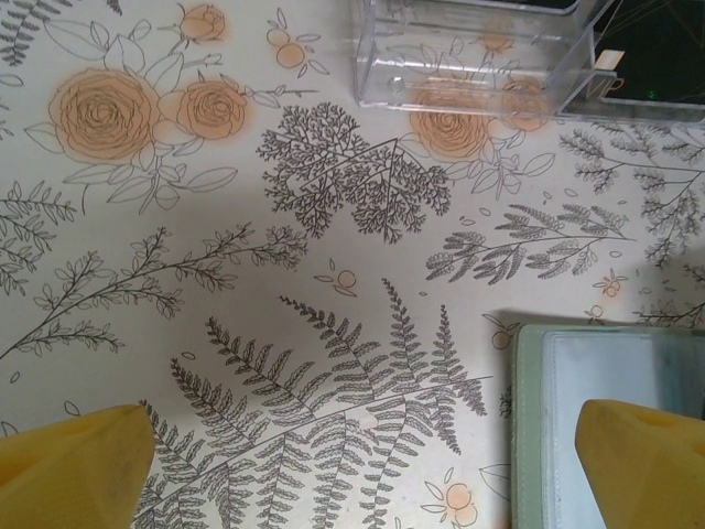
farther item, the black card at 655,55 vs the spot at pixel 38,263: black card at 655,55
